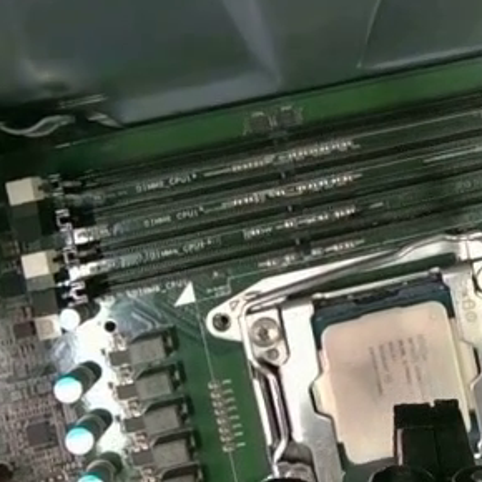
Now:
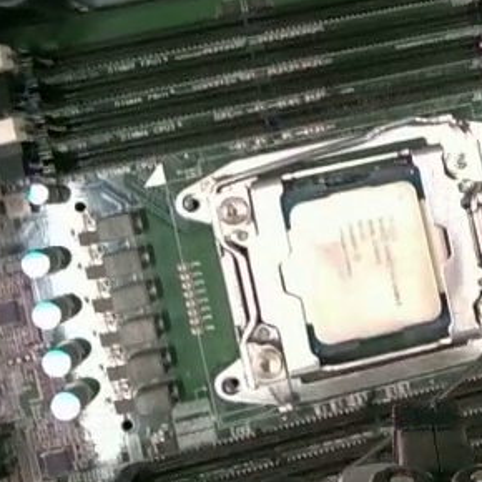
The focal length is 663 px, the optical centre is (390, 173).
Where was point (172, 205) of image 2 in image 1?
[202, 323]
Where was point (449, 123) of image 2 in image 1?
[479, 240]
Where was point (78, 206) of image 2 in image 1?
[108, 326]
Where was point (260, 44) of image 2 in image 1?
[289, 161]
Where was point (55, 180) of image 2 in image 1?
[85, 301]
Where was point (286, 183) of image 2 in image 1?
[317, 302]
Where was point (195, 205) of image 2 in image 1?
[225, 323]
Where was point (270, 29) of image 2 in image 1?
[298, 145]
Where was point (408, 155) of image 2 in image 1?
[437, 272]
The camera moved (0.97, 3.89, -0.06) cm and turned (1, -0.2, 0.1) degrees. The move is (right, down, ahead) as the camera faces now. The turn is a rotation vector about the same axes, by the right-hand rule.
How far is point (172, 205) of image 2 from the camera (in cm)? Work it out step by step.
Match in image 1: (202, 323)
Lens distortion: small
Without the rotation = (202, 323) rotated by (-1, 0.2, -0.1) degrees = (204, 335)
Parallax in y = 335 - 205 = 130 px
Pixels from centre = 335 - 173 = 162 px
Depth = (focal length * move down - pixels from centre * move ahead) / parallax = (663 * 3.89 - 162 * (-0.06)) / 130 = (2579.07 - (-9.72)) / 130 = 2588.79 / 130 = 19.9 cm
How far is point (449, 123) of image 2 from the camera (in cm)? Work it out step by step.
Match in image 1: (479, 240)
Lens distortion: small
Without the rotation = (479, 240) rotated by (-1, 0.2, -0.1) degrees = (482, 252)
Parallax in y = 252 - 123 = 129 px
Pixels from centre = 252 - 173 = 79 px
Depth = (focal length * move down - pixels from centre * move ahead) / parallax = (663 * 3.89 - 79 * (-0.06)) / 129 = (2579.07 - (-4.74)) / 129 = 2583.81 / 129 = 20.0 cm
